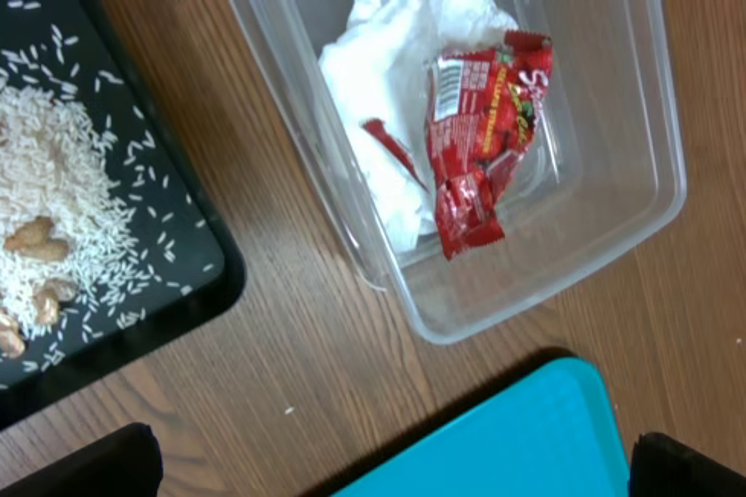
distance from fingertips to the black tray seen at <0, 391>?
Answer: approx 28.6 cm
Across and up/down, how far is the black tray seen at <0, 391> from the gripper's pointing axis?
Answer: left 22.2 cm, down 10.6 cm
